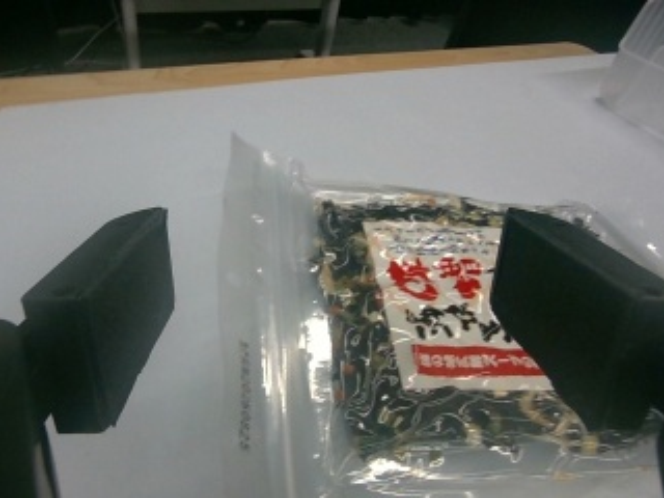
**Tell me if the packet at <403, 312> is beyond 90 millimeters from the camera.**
Yes

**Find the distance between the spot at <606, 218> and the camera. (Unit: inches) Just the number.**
12.5

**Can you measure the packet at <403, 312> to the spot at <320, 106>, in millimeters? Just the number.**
211

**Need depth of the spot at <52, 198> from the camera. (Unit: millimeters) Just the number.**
229

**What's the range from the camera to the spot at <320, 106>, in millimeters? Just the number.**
354

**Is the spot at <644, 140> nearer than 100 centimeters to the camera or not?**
Yes

